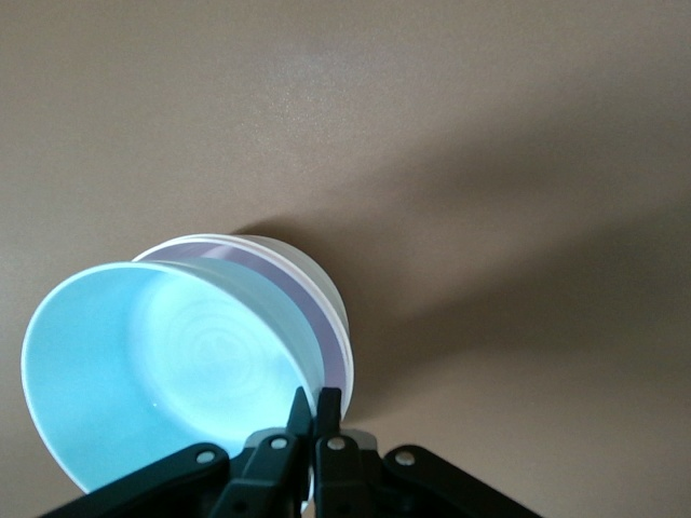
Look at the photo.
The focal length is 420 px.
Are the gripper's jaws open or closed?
The gripper's jaws are closed, or very nearly so.
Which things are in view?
A light blue cup nested with a whitish cup, a black gripper and a plain beige-brown surface are in view.
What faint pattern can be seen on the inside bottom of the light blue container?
Concentric rings
Tell me the distance from the camera to the spot at (x=162, y=367). In mm, please. Just the number.
192
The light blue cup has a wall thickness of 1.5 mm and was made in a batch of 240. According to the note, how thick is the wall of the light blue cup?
The wall of the light blue cup is 1.5 mm thick.
Find the distance between the spot at (x=315, y=278) and the camera. In mm, please. Just the number.
201
please estimate depth for the spot at (x=288, y=284)
In mm, please. Just the number.
182
